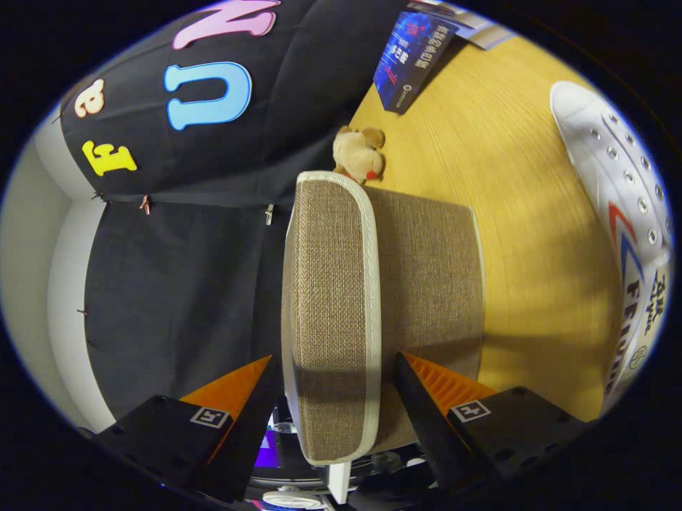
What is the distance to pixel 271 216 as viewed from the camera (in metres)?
1.056

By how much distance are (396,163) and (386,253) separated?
299 millimetres

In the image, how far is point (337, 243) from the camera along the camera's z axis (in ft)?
0.469

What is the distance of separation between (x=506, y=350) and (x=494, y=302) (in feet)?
0.195

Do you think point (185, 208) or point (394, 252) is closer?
point (394, 252)

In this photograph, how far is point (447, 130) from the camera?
0.256 metres

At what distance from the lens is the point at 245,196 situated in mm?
1032

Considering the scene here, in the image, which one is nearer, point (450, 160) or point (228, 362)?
point (450, 160)

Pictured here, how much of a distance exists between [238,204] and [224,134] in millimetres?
436

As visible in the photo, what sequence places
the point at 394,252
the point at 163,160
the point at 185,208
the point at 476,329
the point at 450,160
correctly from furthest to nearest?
the point at 185,208 > the point at 163,160 > the point at 450,160 > the point at 476,329 > the point at 394,252

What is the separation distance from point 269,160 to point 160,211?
671 millimetres

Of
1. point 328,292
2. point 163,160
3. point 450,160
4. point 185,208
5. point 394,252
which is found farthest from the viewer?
point 185,208

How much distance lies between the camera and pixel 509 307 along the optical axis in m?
0.177

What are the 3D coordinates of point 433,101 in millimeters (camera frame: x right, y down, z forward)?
(146, -280, 267)

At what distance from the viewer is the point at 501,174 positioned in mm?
187

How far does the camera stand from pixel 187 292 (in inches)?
34.18

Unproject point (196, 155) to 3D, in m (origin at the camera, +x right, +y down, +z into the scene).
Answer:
(-0.605, -0.495, 0.758)

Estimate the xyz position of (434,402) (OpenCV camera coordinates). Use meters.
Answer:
(0.044, 0.077, 0.080)

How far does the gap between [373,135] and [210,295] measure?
0.932 meters

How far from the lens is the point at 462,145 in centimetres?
23.5

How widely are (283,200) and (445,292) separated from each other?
40.55 inches

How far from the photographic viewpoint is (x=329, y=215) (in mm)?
145

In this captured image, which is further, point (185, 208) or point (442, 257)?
point (185, 208)
